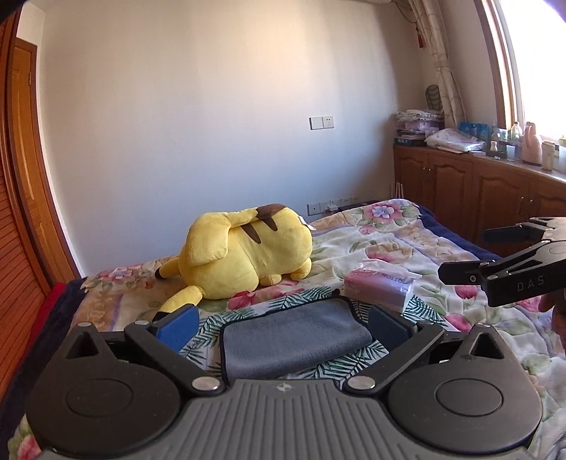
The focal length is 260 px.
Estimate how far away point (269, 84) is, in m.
1.444
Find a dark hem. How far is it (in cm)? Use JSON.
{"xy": [278, 310], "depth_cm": 59.6}
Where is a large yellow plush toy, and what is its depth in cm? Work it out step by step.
Pixel: (244, 253)
Edges: (223, 211), (239, 293)
Span in the image = √((239 − 223)² + (293 − 211)²) = 84 px
Real span ≈ 22.4 cm
Depth = focal length × real span / span in the image = 260 × 22.4 / 84 = 69.3 cm
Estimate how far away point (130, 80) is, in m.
1.178
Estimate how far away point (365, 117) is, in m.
1.671
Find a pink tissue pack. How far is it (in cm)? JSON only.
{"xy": [379, 287], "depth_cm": 54.9}
